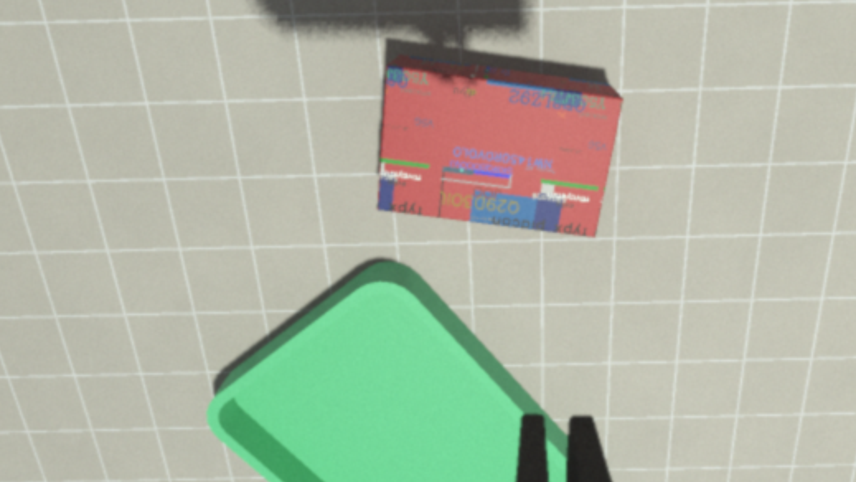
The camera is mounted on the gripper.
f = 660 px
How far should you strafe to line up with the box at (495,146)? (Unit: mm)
left 17 mm

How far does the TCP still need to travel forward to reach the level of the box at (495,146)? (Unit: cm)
approx. 22.3 cm

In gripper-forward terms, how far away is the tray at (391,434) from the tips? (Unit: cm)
approx. 27.0 cm

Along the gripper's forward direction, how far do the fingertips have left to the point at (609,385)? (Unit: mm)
approx. 275 mm

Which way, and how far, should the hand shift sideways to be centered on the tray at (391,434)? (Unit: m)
left 0.089 m

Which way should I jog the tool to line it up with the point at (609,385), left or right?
right

